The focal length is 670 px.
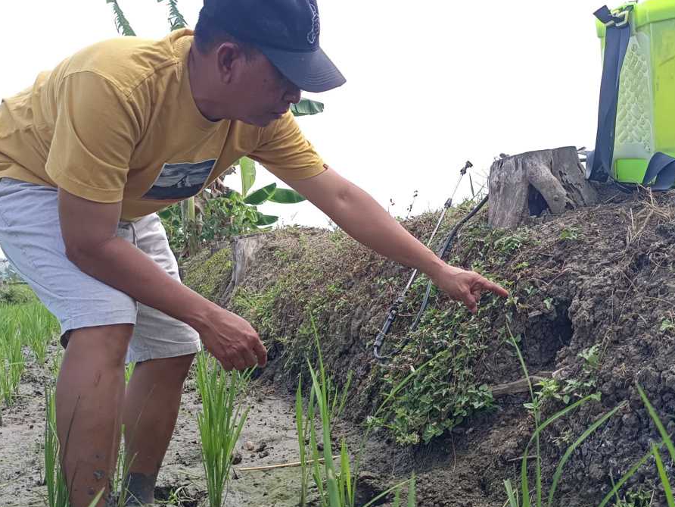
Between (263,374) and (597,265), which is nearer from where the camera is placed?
(597,265)

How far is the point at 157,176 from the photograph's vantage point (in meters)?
1.83

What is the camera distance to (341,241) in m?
4.14

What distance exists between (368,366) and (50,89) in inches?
63.6

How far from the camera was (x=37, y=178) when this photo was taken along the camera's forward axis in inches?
71.3

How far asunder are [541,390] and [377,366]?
788 mm

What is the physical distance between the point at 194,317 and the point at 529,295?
3.89 ft

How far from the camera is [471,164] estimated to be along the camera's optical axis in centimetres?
321

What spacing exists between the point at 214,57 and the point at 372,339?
5.14 ft

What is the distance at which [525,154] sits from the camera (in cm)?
276

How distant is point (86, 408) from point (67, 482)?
0.18m

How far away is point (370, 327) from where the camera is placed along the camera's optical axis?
2.90m

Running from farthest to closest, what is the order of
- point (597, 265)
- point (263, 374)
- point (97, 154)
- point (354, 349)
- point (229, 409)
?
point (263, 374)
point (354, 349)
point (597, 265)
point (229, 409)
point (97, 154)

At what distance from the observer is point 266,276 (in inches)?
196

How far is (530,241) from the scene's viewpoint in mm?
2492

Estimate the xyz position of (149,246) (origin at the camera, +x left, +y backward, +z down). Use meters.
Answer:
(0.58, -2.10, -0.02)

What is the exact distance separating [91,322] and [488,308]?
132 cm

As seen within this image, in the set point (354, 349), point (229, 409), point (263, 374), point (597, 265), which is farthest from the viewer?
point (263, 374)

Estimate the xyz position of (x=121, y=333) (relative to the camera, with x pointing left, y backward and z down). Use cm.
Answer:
(53, -167, 20)

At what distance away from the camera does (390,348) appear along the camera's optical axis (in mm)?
2703

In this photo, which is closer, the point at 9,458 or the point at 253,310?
the point at 9,458

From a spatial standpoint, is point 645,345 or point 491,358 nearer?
point 645,345

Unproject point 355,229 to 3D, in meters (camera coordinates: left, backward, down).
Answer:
(-0.06, -2.06, -0.07)
